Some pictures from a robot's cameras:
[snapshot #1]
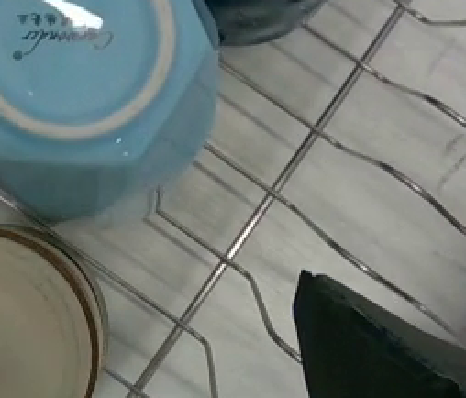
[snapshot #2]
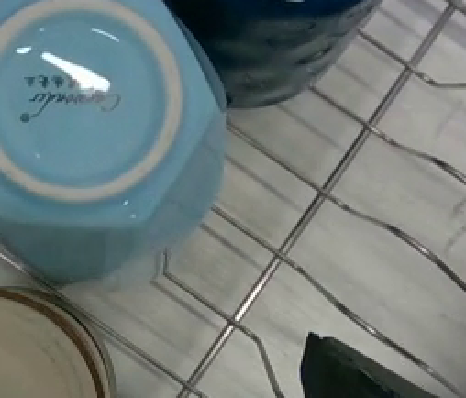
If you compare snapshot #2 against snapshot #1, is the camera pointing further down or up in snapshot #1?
down
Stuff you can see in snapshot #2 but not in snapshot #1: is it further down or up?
up
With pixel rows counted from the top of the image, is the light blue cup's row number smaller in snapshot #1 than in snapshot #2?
yes
